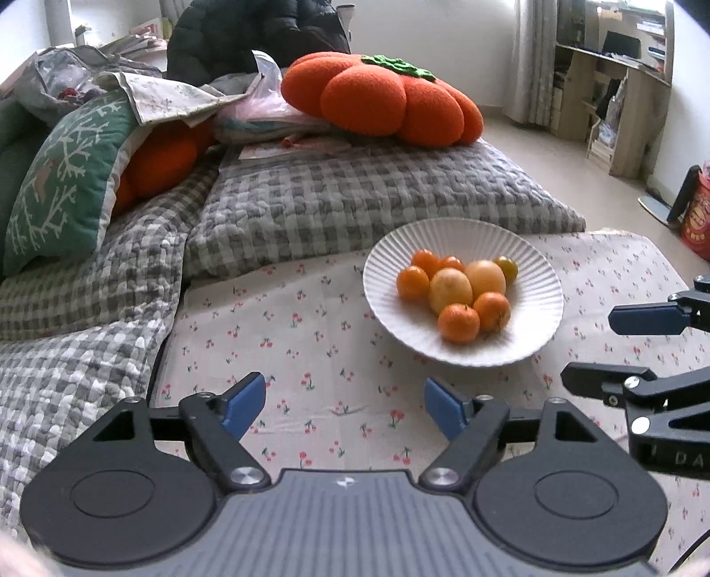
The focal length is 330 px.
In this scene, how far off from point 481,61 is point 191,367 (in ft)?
8.275

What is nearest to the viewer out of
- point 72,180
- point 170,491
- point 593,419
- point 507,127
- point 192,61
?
point 170,491

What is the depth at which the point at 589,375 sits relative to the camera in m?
0.124

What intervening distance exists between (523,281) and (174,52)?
3.826ft

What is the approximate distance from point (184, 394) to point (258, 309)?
128 millimetres

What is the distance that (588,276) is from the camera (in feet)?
1.210

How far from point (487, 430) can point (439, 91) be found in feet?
1.709

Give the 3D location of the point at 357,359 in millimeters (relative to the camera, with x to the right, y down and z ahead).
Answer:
(12, 54, 319)

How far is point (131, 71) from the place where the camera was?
2.010 feet

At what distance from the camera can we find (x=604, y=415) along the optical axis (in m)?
0.238

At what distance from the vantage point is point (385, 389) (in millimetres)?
294

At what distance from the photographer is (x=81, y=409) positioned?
0.763 ft

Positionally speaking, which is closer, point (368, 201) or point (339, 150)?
point (368, 201)

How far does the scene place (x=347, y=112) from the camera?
1.388 feet

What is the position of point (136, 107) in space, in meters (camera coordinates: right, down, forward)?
(-0.328, -0.309, 0.374)

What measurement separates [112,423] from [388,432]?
0.231m

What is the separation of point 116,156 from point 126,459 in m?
0.490

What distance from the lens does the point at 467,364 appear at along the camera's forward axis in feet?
0.825

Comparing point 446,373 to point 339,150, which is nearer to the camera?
point 446,373

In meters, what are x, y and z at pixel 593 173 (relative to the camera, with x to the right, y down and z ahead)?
(1.427, -0.751, 1.395)

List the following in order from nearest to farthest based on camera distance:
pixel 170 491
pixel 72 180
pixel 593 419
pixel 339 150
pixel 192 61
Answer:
pixel 170 491 < pixel 593 419 < pixel 72 180 < pixel 339 150 < pixel 192 61

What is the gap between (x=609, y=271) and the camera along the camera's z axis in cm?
37.1

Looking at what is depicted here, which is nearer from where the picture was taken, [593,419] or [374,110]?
[593,419]
